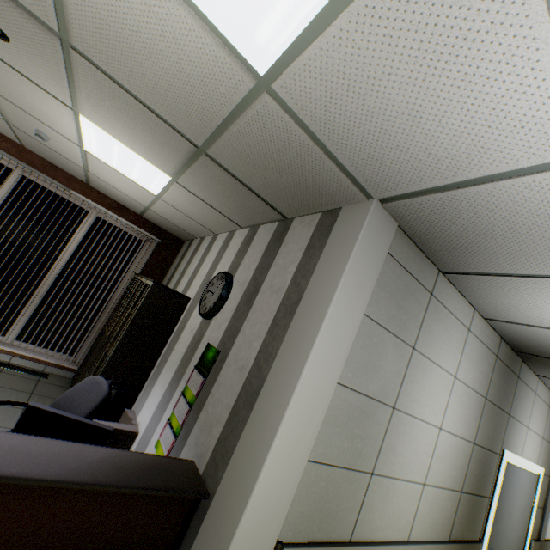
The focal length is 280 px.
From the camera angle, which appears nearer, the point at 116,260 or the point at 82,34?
the point at 82,34

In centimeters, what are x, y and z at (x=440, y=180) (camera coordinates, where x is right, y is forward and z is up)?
(87, 145, 50)

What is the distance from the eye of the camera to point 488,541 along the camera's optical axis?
10.6ft

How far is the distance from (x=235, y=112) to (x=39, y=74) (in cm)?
189

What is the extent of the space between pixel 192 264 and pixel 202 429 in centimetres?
305

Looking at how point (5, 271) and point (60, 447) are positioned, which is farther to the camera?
point (5, 271)

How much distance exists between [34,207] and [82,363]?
9.06ft

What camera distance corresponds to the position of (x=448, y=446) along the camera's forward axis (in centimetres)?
261

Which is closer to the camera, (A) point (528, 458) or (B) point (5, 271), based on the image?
(A) point (528, 458)

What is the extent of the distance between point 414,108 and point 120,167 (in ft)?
11.3

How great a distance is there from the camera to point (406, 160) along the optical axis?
143cm

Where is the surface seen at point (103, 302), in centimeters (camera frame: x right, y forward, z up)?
(-342, 549, -56)

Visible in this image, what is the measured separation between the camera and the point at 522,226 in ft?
4.91

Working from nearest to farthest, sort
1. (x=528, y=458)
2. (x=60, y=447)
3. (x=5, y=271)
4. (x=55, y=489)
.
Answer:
(x=55, y=489), (x=60, y=447), (x=528, y=458), (x=5, y=271)

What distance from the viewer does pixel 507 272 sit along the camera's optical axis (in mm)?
1943

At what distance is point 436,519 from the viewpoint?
2557 millimetres

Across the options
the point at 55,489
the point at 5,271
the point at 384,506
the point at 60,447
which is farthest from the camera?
the point at 5,271

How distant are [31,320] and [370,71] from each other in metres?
6.30

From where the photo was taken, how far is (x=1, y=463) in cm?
120

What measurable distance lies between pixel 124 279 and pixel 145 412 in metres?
3.33

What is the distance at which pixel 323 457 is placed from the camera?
174cm

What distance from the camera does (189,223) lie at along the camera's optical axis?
451 centimetres

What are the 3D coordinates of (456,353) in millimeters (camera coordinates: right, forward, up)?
(1727, 2613, -747)
